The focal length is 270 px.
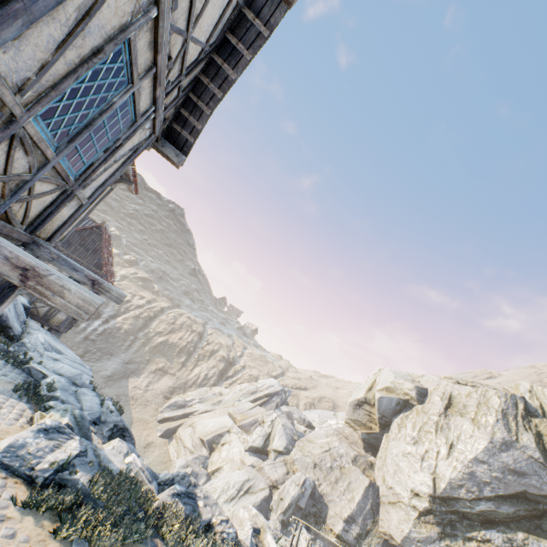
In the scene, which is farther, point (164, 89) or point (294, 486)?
point (294, 486)

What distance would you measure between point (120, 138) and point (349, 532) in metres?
28.6

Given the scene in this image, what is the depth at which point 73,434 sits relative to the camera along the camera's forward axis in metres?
6.59

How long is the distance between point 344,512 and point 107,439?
2213cm

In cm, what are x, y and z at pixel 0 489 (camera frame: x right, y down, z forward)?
(-503, 398, 504)

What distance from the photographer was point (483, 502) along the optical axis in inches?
730

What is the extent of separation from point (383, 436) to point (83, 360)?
35.3 m

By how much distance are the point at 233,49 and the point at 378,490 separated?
30656 mm

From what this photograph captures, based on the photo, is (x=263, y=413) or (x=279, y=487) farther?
(x=263, y=413)

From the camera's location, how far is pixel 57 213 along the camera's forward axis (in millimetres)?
4172

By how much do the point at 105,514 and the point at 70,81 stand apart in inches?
296

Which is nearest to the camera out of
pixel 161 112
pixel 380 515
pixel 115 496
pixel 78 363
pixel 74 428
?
pixel 161 112

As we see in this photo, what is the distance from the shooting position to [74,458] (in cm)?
622

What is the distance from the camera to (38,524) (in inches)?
192

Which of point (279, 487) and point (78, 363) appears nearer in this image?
point (78, 363)

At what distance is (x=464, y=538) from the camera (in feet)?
59.6

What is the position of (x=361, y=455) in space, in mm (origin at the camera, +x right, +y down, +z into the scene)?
(8623, 17962, 26922)

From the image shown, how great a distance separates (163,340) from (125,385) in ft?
38.7

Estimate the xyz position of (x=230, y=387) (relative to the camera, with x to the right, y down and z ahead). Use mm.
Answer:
(-7052, 18643, 44688)

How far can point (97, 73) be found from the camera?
289cm

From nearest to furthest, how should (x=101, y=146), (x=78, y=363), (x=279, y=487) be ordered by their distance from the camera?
(x=101, y=146) < (x=78, y=363) < (x=279, y=487)

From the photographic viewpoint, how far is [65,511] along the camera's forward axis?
5.41 metres

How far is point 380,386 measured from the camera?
102 ft
